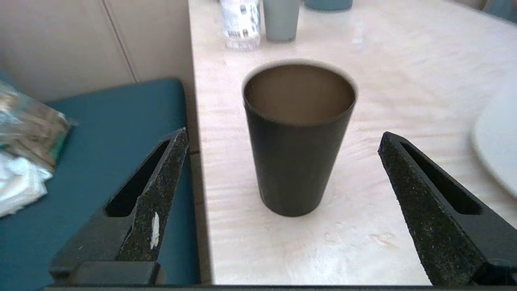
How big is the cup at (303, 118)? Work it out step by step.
True size ≈ 12.0 cm
Edge pixels: (293, 62), (318, 204)
Size in the image = √((318 - 293)² + (204 - 62)²) = 144 px
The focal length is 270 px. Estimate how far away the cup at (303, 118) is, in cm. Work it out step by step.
Distance from the camera = focal length · true size / size in the image = 270 · 12.0 / 144 = 22.5 cm
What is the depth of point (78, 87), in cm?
100.2
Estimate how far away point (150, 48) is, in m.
0.993
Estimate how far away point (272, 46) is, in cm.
50.2
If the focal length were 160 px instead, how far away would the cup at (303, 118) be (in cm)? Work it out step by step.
Distance from the camera = focal length · true size / size in the image = 160 · 12.0 / 144 = 13.3 cm
